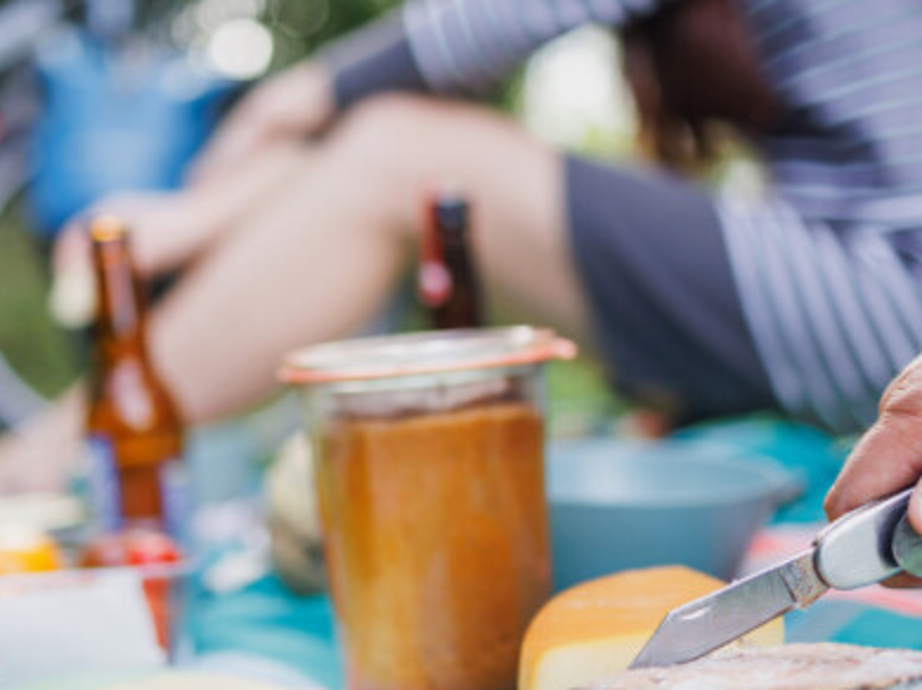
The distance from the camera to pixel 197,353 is 1167 millimeters.
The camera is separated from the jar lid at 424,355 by 671 millimeters.
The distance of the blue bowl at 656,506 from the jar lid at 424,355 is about 145 millimeters.
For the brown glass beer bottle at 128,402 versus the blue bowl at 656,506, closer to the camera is the blue bowl.
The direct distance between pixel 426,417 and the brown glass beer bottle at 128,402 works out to 319 millimeters.
